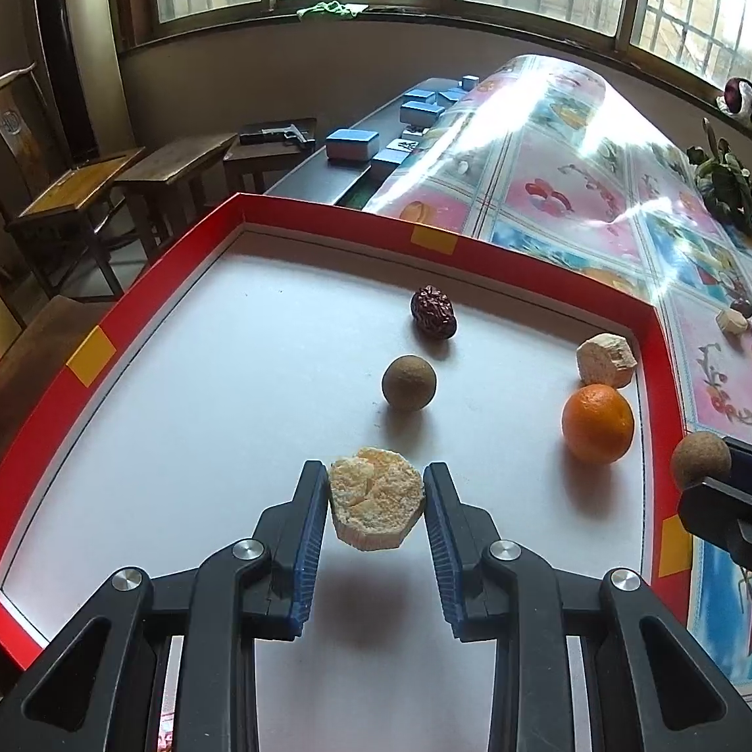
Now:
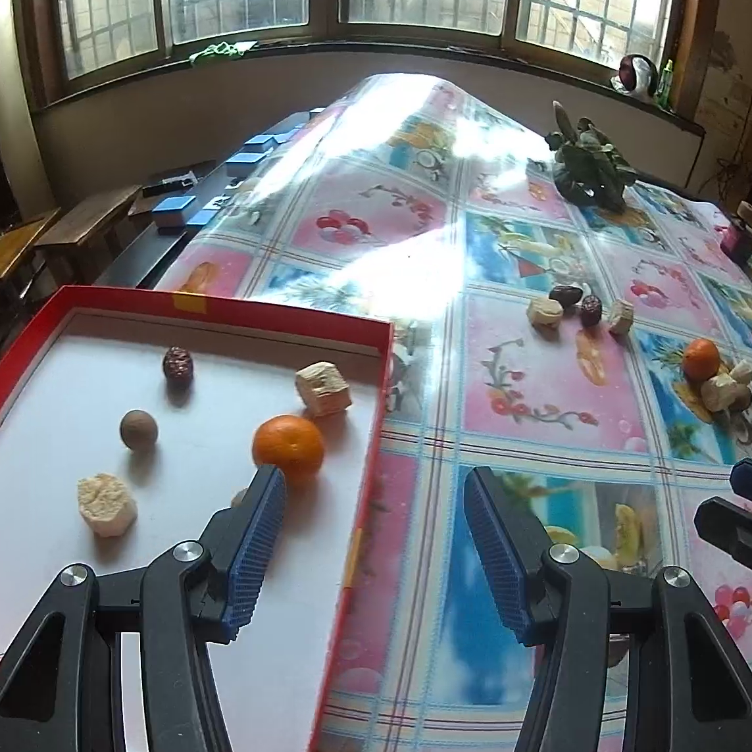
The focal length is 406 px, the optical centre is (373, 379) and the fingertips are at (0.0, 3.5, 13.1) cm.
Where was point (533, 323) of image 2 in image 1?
[723, 330]
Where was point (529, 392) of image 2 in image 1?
[733, 394]
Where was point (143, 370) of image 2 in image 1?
[370, 308]
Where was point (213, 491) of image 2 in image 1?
[504, 467]
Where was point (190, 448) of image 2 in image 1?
[465, 410]
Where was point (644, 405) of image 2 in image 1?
out of view
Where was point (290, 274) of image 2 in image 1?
[510, 234]
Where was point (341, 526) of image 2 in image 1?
[633, 509]
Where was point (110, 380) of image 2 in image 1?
[316, 313]
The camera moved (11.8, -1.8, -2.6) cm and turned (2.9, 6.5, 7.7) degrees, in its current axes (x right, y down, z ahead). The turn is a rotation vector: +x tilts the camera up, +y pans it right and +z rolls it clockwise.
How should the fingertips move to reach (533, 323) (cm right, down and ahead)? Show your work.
Match in image 1: (723, 330)
Lens distortion: too large to triangulate
Depth by eye ≈ 28.2 cm
Right of the camera ≈ 11.8 cm
Down from the camera ≈ -4.2 cm
From the fingertips = (right, down, depth) - fingertips = (11.8, -4.2, 28.2) - (0.0, 3.5, 13.1) = (11.8, -7.7, 15.1) cm
Between the fingers? no
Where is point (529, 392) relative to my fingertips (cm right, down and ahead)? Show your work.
Match in image 1: (733, 394)
Lens distortion: too large to triangulate
Depth by eye ≈ 24.4 cm
Right of the camera ≈ 9.9 cm
Down from the camera ≈ 0.8 cm
From the fingertips = (right, down, depth) - fingertips = (9.9, 0.8, 24.4) - (0.0, 3.5, 13.1) = (9.9, -2.7, 11.3) cm
Between the fingers? no
